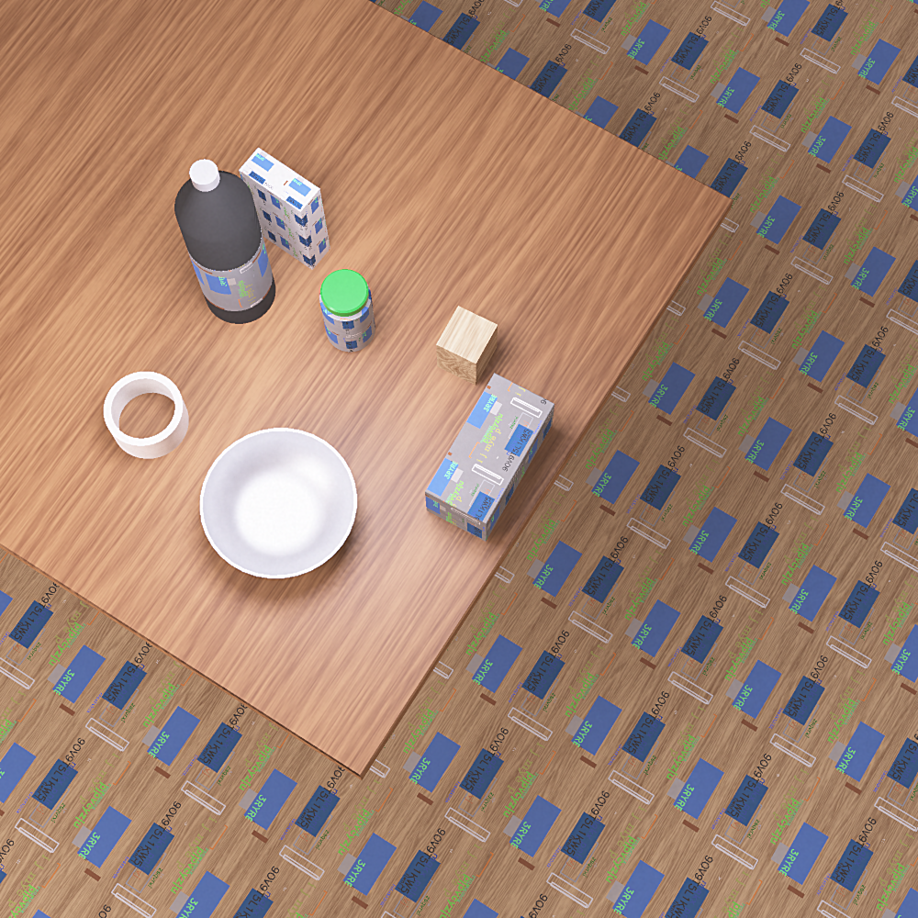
**In this image, which is closer: the box at pixel x=287, y=208 or point x=475, y=733?**
Between the box at pixel x=287, y=208 and point x=475, y=733, the one that comes first in depth is the box at pixel x=287, y=208.

**Point x=32, y=379 or point x=885, y=260, farther from camera?**
Checking point x=32, y=379 against point x=885, y=260, the farther from the camera turns out to be point x=885, y=260.

**What is the direct line distance between the box at pixel x=287, y=208 and the block at pixel x=466, y=345 in cm?**
The estimated distance from the block at pixel x=466, y=345 to the box at pixel x=287, y=208 is 26 centimeters.

**Compute the depth of the block at pixel x=466, y=345 in camera coordinates. Answer in cm.**
Along the camera's viewing axis, the block at pixel x=466, y=345 is 204 centimeters out.

**How far away does the jar at pixel x=347, y=310 sit from the point where this was shot in cm?**
The jar at pixel x=347, y=310 lies at roughly 200 centimeters from the camera.

